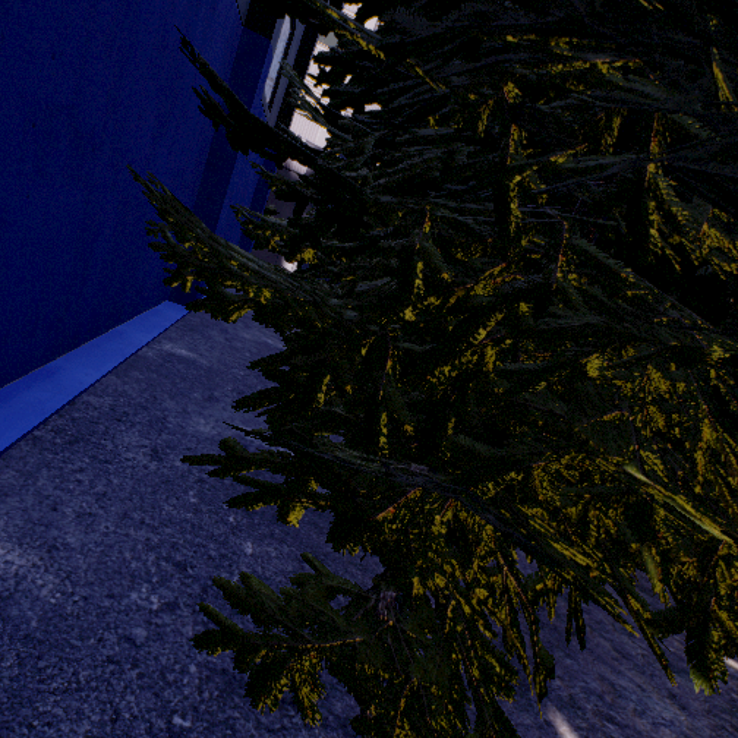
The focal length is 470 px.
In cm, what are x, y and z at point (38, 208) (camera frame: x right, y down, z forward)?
(-265, -127, 366)

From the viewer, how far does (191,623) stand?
8.33 ft

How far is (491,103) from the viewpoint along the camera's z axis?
9.75 ft

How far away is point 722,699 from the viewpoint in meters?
3.98

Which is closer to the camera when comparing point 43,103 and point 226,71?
point 43,103

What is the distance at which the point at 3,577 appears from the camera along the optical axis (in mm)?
2323

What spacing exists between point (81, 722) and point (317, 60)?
4.56 m

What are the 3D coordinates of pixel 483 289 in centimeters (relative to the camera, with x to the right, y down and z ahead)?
(68, -47, 288)

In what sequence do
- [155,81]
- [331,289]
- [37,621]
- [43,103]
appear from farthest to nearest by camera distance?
[155,81] > [331,289] > [43,103] > [37,621]

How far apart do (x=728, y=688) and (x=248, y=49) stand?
1083 centimetres

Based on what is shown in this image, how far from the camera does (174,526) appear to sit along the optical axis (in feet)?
10.6

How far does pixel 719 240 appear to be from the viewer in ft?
9.25

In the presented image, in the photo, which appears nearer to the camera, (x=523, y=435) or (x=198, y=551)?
(x=523, y=435)

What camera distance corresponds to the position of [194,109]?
6.99 meters

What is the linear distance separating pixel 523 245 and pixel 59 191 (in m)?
3.75

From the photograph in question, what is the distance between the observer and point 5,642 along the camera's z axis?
203 centimetres

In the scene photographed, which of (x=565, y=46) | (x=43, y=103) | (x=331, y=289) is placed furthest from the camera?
(x=331, y=289)

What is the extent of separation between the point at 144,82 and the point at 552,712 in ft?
21.7

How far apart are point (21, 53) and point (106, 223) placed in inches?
90.0

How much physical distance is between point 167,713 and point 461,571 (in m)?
1.78

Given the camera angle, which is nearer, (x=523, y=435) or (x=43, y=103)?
(x=523, y=435)

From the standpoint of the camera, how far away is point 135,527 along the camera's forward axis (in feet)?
10.0

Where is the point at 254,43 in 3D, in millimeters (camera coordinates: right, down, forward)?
(-2054, -5697, 8435)
